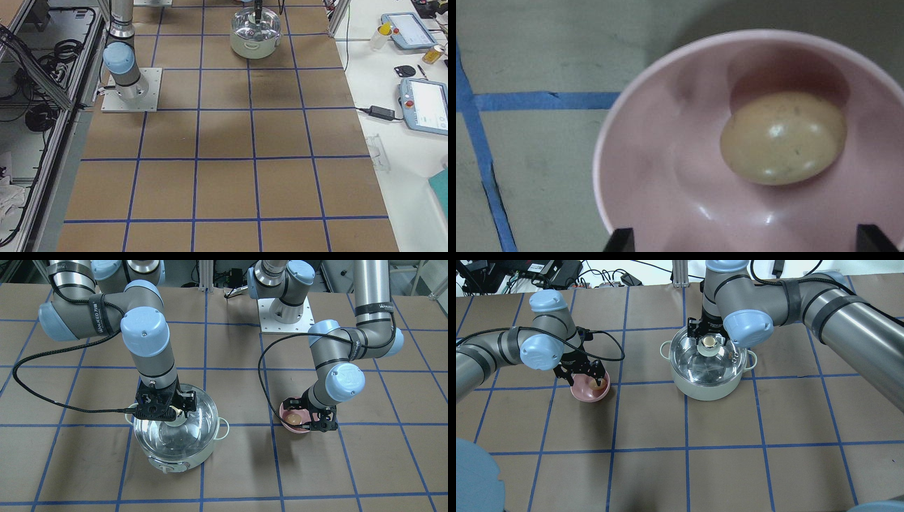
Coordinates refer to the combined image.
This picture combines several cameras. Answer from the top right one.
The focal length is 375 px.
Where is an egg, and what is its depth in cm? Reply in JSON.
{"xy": [783, 138], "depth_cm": 16.9}
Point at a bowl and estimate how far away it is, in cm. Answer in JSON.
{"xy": [653, 173], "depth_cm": 19.4}
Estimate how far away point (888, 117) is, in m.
0.151
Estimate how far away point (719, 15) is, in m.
0.179
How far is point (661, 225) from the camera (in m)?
0.189
